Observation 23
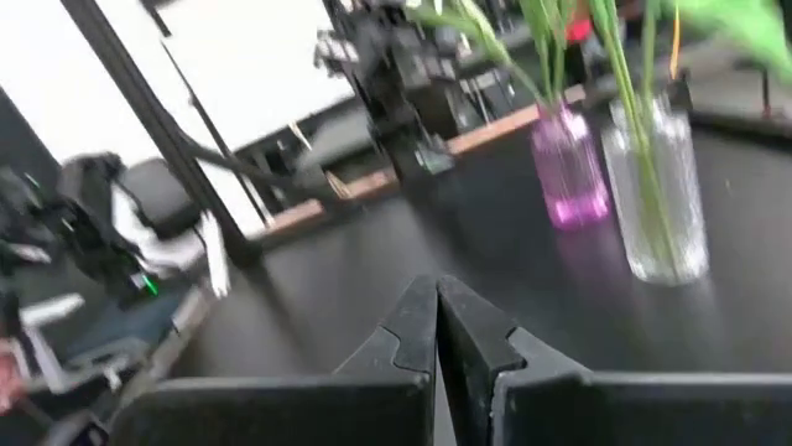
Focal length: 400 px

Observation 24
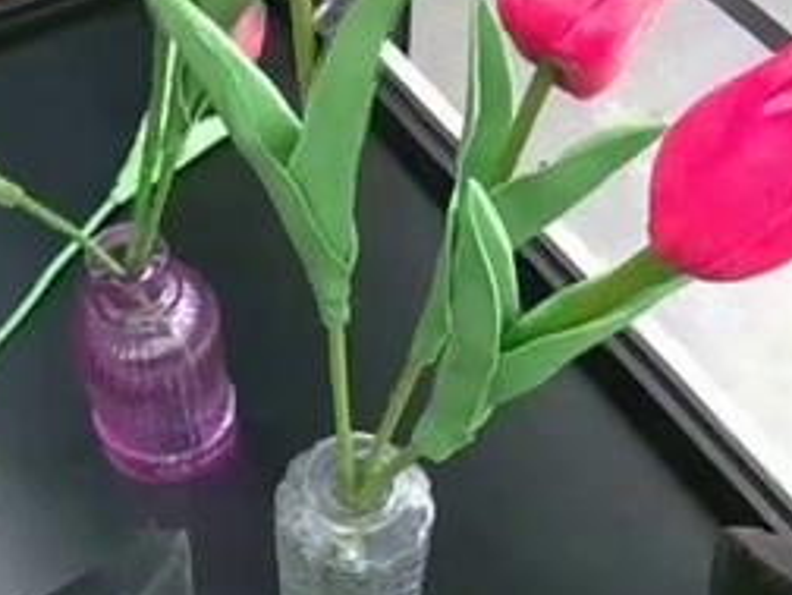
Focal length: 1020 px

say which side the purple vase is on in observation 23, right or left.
Right.
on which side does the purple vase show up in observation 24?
Left.
